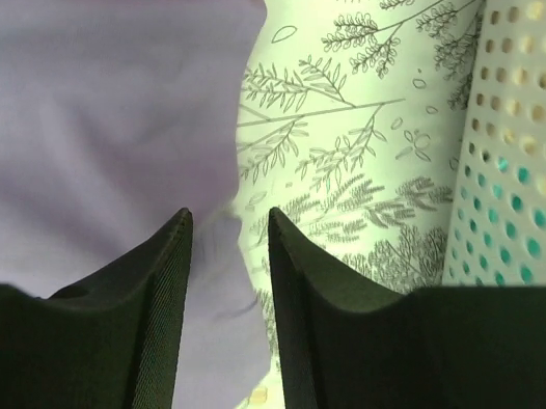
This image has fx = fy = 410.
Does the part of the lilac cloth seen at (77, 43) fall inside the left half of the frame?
yes

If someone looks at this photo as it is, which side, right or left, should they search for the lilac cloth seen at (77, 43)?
left

